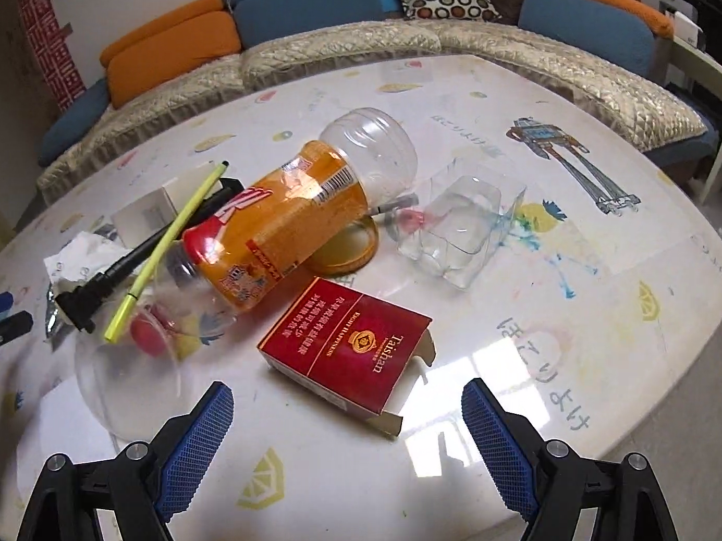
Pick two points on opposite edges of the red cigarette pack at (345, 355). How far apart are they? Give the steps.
True size ≈ 5.7 cm
Edge pixels: (323, 398), (376, 298)
Apparent size = √((376 − 323)² + (398 − 298)²) = 113 px
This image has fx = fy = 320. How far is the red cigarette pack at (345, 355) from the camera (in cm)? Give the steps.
Distance from the camera = focal length × true size / apparent size = 320 × 5.7 / 113 = 16.1 cm
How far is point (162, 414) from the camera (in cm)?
17.7
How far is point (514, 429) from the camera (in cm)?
7.8
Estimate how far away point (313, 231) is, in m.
0.178
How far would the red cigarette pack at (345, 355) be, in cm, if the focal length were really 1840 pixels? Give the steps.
Distance from the camera = focal length × true size / apparent size = 1840 × 5.7 / 113 = 92.8 cm
